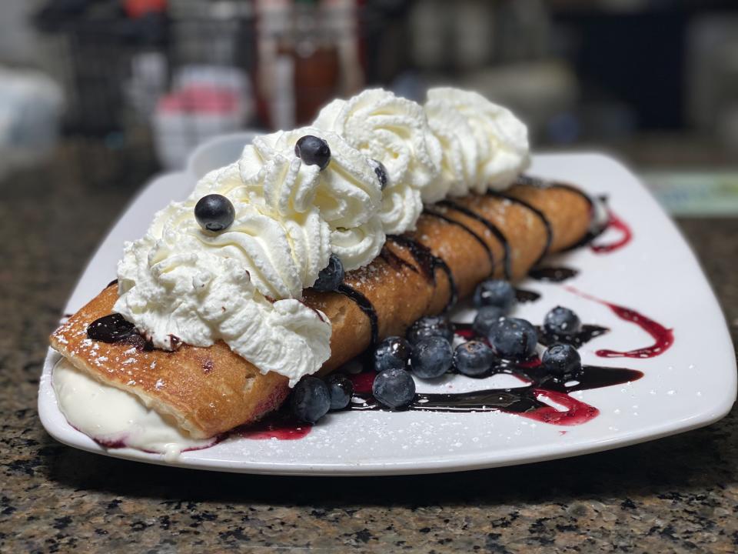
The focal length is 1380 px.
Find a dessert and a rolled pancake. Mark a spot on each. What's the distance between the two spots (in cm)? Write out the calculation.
Dessert: pixel (316, 269), depth ~ 44.5 cm
Rolled pancake: pixel (350, 310), depth ~ 46.3 cm
Difference across the image ~ 1.7 cm
Depth difference = 46.3 - 44.5 = 1.8 cm
Distance = sqrt(difference across the image**2 + depth difference**2) = sqrt(1.7**2 + 1.8**2) = 2.5 cm
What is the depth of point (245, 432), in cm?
42.2
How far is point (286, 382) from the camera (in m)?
0.436
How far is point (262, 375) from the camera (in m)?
0.428
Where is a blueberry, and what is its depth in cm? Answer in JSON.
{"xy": [310, 399], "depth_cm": 42.6}
